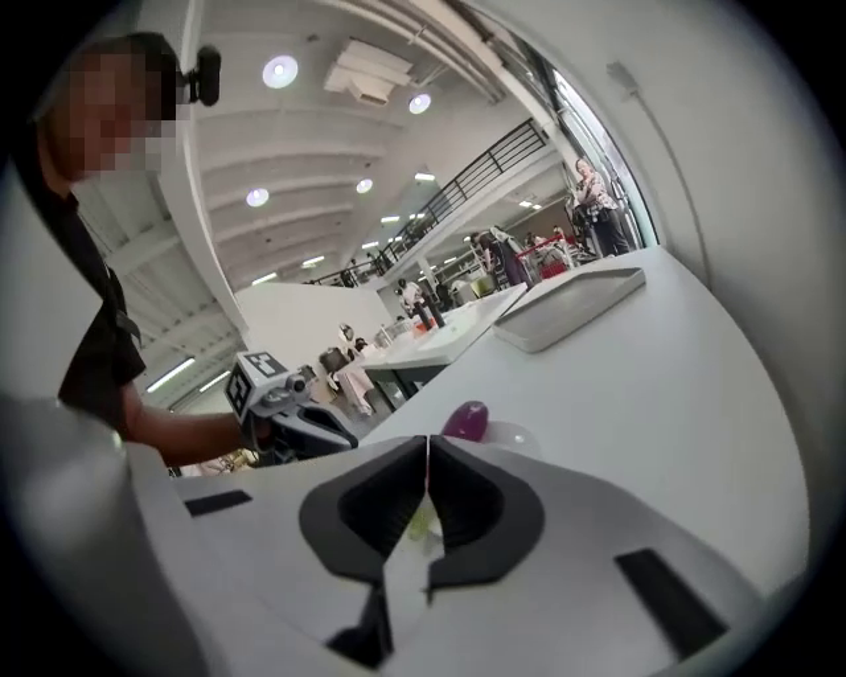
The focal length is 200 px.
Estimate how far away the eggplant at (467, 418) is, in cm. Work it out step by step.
Actual size ≈ 4.8 cm
Edge pixels: (450, 415), (488, 423)
Size in the image = √((488 - 450)² + (423 - 415)²) = 39 px
Depth = focal length × actual size / size in the image = 200 × 4.8 / 39 = 24.6 cm
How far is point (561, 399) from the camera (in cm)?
22.6
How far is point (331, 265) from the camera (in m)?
6.291
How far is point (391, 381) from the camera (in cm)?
99.7
